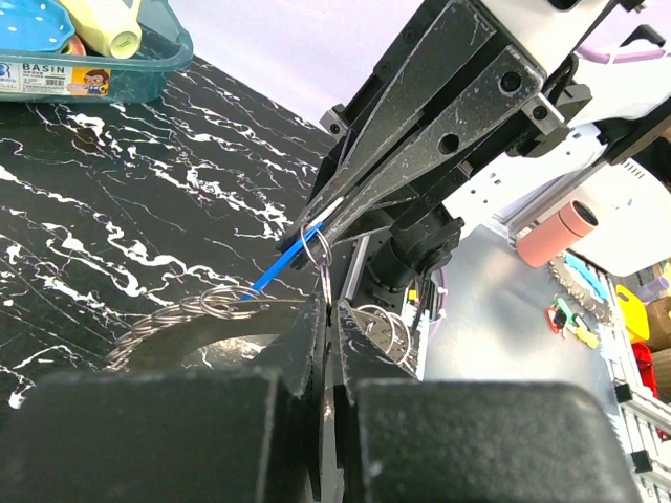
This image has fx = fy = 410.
### Work out how far the spot at <325, 163> is from the camera's viewpoint. I need it in centimetres.
21.3 cm

### The spot at <515, 318> and the spot at <166, 29>: which of them is farther from the lens?
the spot at <515, 318>

### Depth of the spot at <350, 371> from the viewer, in centimetres?
7.8 cm

### What's the camera depth reading for the spot at <381, 48>, in centimetres?
65.8 cm

### Tell me: the spot at <307, 169> or the spot at <85, 218>, which is nearer the camera?
the spot at <85, 218>

### Let me check the distance from the spot at <515, 318> to the spot at <350, 371>. I need it in centimetres.
67.4 cm

